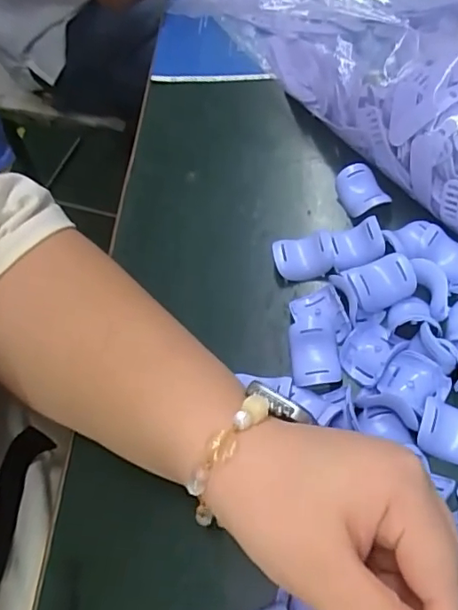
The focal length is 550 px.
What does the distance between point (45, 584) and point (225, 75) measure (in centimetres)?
38.6

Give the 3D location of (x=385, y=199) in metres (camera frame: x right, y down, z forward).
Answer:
(0.108, -0.073, 0.360)

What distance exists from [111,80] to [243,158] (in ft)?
1.162

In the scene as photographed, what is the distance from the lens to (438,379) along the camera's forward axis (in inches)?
12.06

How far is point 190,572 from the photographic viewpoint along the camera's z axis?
30.5 centimetres

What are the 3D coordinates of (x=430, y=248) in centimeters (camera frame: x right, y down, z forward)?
(13.1, -3.7, 33.7)

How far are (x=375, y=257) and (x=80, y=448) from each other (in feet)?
0.680

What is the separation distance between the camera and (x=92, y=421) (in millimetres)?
302

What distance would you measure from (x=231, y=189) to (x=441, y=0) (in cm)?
25.9

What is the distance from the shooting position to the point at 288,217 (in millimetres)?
385

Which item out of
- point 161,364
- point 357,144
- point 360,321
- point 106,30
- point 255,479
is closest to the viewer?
point 255,479

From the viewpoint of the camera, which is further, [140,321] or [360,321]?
[360,321]

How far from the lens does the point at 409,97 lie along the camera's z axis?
323 mm

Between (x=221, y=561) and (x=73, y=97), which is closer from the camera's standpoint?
(x=221, y=561)

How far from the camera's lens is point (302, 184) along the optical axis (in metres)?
0.394

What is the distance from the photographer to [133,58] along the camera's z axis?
0.712 meters

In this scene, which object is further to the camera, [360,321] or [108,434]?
[360,321]

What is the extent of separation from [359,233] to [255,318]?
0.296ft

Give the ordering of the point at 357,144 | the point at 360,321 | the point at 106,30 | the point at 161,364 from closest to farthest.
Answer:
the point at 161,364 → the point at 360,321 → the point at 357,144 → the point at 106,30

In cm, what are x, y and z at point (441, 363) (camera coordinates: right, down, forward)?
(12.0, 3.2, 29.7)

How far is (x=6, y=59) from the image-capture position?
2.600ft

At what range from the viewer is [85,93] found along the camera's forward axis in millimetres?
762

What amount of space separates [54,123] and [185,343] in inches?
28.92
